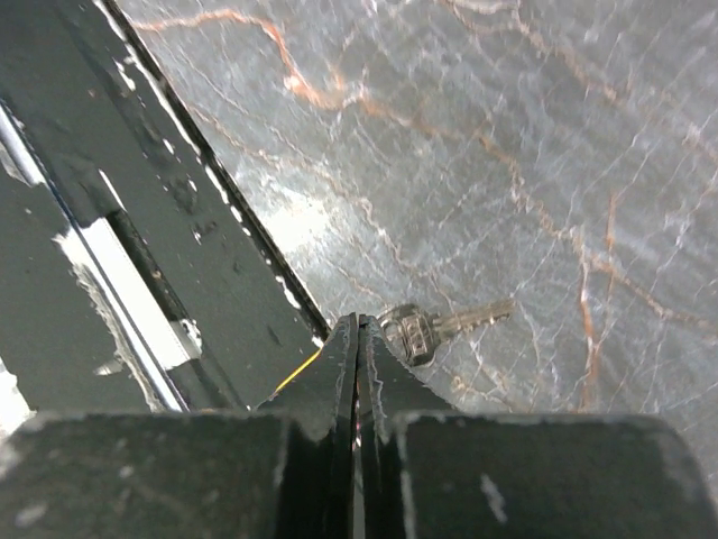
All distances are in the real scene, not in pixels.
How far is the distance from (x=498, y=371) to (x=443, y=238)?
0.054 m

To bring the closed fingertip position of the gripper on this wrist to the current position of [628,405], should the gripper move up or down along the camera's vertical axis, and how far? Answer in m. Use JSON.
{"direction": "down", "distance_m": 0.033}

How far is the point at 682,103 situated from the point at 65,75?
0.252 metres

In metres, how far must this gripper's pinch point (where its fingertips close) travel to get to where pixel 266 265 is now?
0.060

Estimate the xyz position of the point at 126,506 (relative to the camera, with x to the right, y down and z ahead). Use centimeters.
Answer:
(-1.4, 1.5, 3.0)

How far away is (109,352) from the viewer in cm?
19.2

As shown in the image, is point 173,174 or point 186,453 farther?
point 173,174

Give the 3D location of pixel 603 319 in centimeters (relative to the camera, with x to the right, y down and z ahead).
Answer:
(9.1, 1.9, 17.9)

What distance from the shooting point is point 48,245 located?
199 mm

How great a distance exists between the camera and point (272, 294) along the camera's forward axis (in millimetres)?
192

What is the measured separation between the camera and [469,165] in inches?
7.45

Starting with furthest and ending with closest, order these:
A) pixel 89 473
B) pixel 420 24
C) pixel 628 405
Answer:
pixel 420 24, pixel 628 405, pixel 89 473

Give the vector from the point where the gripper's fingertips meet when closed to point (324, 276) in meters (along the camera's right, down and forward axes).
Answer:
(-0.013, -0.014, 0.041)

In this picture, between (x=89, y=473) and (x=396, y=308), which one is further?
(x=396, y=308)

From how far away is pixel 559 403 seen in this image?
17.8cm

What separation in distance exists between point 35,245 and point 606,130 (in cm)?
23.3

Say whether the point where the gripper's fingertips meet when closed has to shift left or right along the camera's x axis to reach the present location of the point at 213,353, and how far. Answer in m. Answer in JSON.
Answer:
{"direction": "left", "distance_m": 0.057}

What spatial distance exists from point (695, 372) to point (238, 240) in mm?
179

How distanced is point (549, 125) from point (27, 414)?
0.777 ft

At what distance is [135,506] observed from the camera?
3.0cm

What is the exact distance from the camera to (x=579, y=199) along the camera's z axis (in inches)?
7.25

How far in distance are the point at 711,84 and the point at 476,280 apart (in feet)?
0.386

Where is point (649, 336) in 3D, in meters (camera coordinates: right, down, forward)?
(0.107, 0.025, 0.177)

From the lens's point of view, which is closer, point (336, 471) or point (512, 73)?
point (336, 471)

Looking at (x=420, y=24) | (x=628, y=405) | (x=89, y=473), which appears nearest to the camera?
(x=89, y=473)

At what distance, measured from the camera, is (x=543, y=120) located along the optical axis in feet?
0.617

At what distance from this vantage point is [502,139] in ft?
0.620
